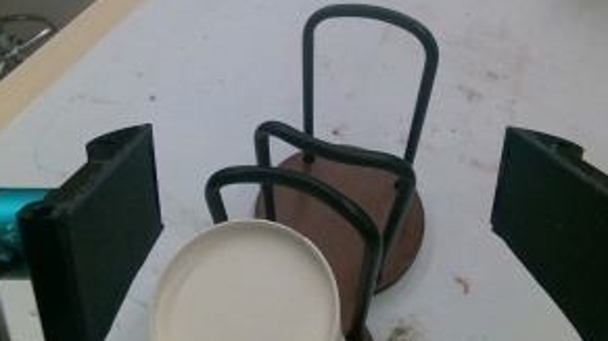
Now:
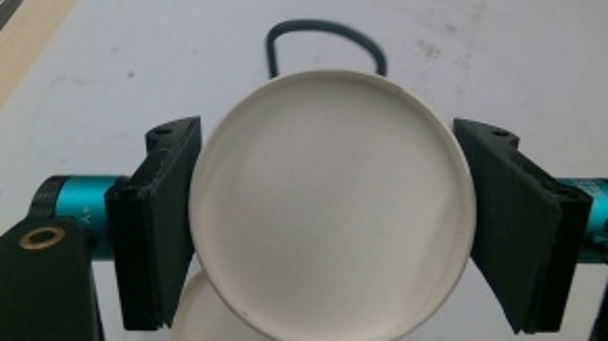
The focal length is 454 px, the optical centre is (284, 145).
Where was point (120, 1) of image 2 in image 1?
[152, 33]
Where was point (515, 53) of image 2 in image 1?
[563, 101]
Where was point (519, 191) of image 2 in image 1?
on the gripper
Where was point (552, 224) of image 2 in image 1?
on the gripper
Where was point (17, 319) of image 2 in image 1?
on the gripper
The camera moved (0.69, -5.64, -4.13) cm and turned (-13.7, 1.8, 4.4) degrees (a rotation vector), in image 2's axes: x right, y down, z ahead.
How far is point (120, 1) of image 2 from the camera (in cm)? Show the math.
In image 1: (152, 33)
Lens distortion: small
Without the rotation = (152, 33) rotated by (13.7, -1.8, -4.4) degrees = (110, -81)
Shift in y = -81 - 1 = -82 px
Pixels from centre = -81 - 145 = -226 px
Depth = (focal length * move down - pixels from centre * move ahead) / shift = (454 * (-5.64) - (-226) * (-4.13)) / (-82) = (-2560.56 - 933.38) / (-82) = -3493.94 / (-82) = 42.6 cm
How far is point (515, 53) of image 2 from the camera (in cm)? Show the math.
In image 1: (563, 101)
Lens distortion: small
Without the rotation = (563, 101) rotated by (13.7, -1.8, -4.4) degrees = (551, -34)
Shift in y = -34 - 53 = -87 px
Pixels from centre = -34 - 145 = -179 px
Depth = (focal length * move down - pixels from centre * move ahead) / shift = (454 * (-5.64) - (-179) * (-4.13)) / (-87) = (-2560.56 - 739.27) / (-87) = -3299.83 / (-87) = 37.9 cm
